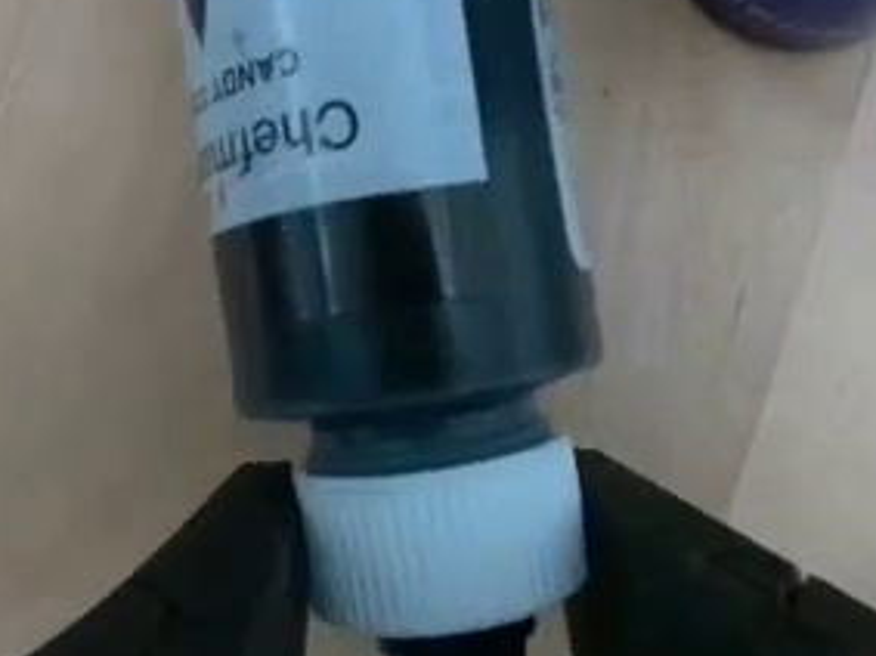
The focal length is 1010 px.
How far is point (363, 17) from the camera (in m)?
0.08
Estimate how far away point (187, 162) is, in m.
0.12
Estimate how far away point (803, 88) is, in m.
0.12
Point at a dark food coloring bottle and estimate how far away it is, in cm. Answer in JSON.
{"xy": [403, 267], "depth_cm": 8.5}
